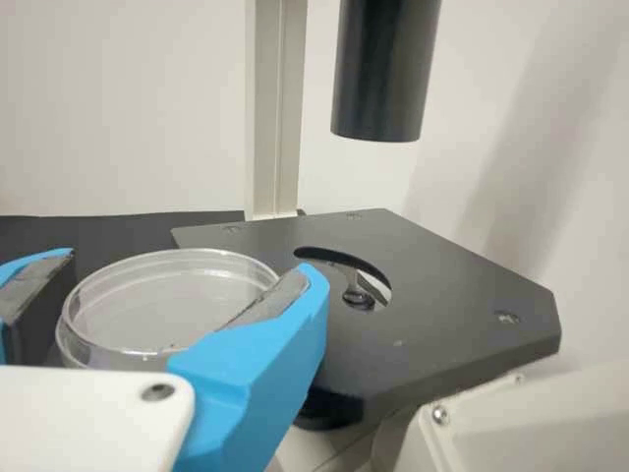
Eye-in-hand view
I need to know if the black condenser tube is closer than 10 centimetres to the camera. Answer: nope
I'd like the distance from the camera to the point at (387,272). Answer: 26.4 centimetres
